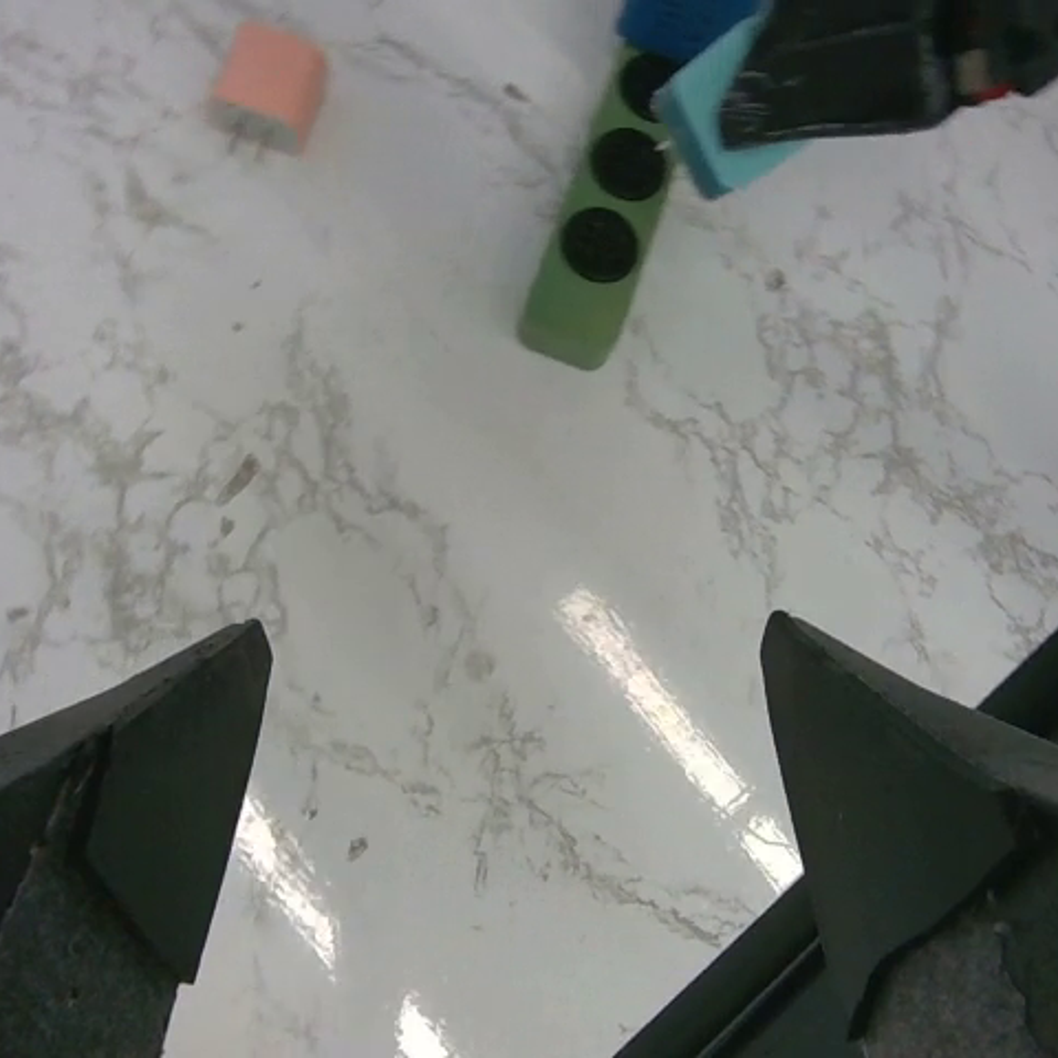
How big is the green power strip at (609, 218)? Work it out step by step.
True size ≈ 15.9 cm
Edge pixels: (557, 360), (668, 60)
Size in pixels = √((668 - 557)² + (360 - 60)²) = 320 px
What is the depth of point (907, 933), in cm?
9.3
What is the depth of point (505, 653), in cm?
38.9
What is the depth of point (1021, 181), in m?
0.476
